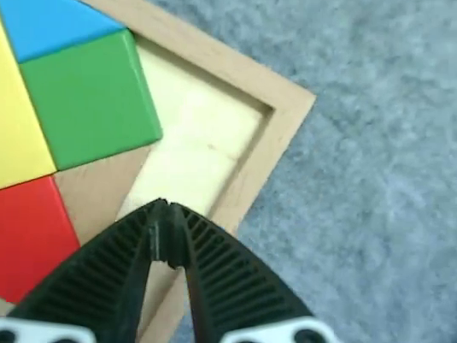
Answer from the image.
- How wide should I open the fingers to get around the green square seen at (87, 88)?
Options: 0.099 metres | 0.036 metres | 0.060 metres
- 0.036 metres
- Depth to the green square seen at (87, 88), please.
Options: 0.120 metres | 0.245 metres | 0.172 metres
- 0.120 metres
